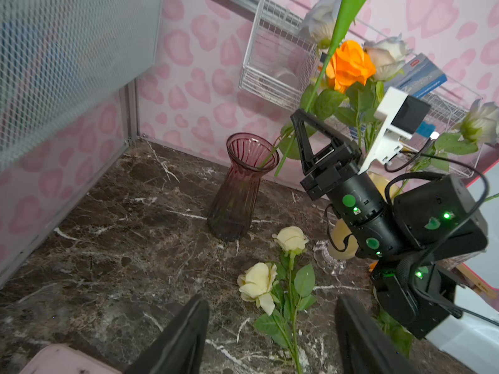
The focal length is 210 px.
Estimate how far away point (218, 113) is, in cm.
58.8
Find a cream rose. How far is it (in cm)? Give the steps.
Location: (254, 283)
Edges: (239, 287), (271, 289)
Size in pixels = sqrt((271 - 239)^2 + (289 - 287)^2) = 32 px
Physical size: about 6.0 cm
Depth = focal length * physical size / size in pixels = 210 * 6.0 / 32 = 39.4 cm
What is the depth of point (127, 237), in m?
0.410
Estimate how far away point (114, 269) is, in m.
0.367
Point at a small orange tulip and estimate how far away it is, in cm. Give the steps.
Location: (351, 67)
Edges: (334, 54), (363, 84)
Size in pixels = sqrt((363 - 334)^2 + (84 - 54)^2) = 42 px
Physical size: about 5.4 cm
Depth = focal length * physical size / size in pixels = 210 * 5.4 / 42 = 27.0 cm
